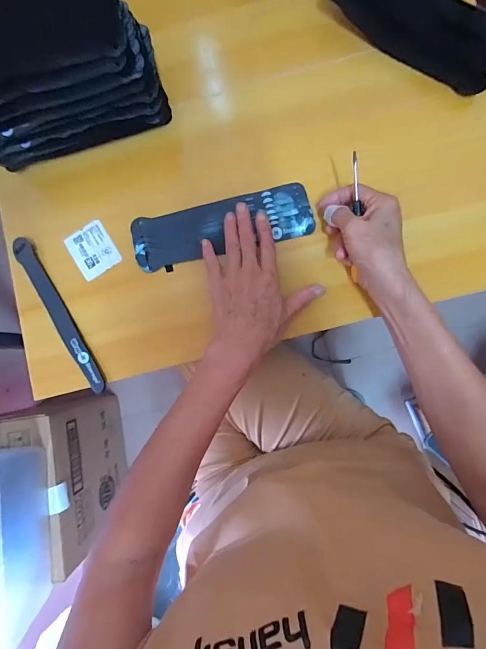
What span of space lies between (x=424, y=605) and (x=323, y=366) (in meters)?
0.708

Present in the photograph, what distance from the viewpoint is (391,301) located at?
0.329 meters

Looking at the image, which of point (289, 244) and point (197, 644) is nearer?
point (197, 644)

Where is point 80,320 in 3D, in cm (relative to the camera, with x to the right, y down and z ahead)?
(-18.5, -0.4, 41.1)

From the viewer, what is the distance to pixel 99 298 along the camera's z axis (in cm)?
41.4

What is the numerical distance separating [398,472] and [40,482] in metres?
0.577

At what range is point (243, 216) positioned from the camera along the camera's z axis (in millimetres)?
396

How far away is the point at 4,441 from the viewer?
0.629 metres

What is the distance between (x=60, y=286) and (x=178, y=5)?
367 millimetres

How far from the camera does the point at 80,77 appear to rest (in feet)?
1.113

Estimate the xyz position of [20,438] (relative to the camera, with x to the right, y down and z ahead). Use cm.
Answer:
(-39.6, 20.3, 64.1)

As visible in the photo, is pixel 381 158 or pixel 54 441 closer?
pixel 381 158

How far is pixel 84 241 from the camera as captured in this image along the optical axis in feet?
1.380

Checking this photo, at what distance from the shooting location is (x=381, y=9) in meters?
0.385

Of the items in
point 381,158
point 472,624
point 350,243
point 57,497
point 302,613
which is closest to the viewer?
point 472,624

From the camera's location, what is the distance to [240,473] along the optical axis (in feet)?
1.392

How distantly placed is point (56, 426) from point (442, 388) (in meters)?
0.630

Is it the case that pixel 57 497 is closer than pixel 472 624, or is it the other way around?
pixel 472 624

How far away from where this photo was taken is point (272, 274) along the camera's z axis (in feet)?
1.212

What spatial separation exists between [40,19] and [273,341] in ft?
1.143

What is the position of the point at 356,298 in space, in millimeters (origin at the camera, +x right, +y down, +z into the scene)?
(130, -30, 414)

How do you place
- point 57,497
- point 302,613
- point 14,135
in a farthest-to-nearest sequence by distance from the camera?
point 57,497
point 14,135
point 302,613

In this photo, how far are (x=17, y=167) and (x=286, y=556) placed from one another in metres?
0.492
